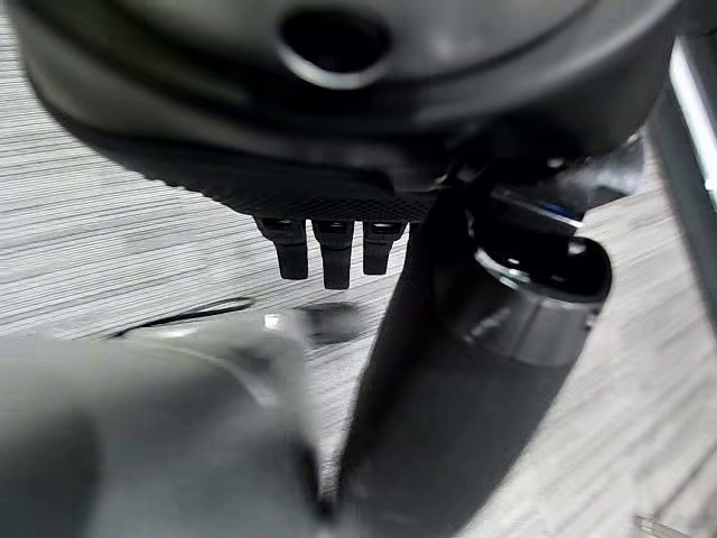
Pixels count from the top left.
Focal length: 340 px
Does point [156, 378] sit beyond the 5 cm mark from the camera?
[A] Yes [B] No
[A] Yes
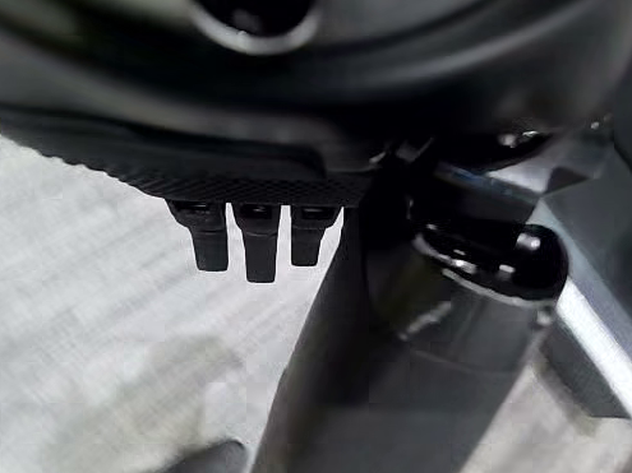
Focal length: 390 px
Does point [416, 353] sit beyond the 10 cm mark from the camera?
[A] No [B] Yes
[A] No
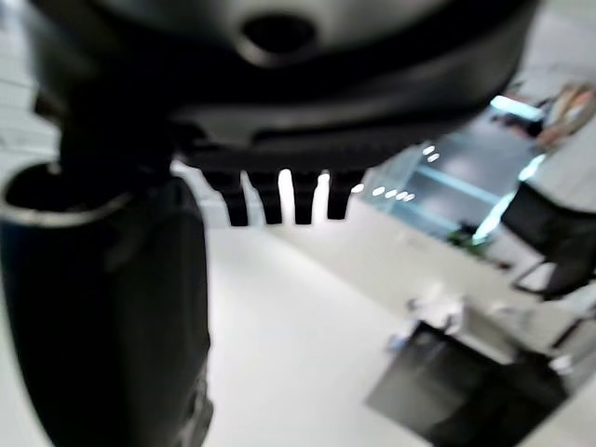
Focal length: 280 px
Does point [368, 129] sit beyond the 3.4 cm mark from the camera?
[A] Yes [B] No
[A] Yes
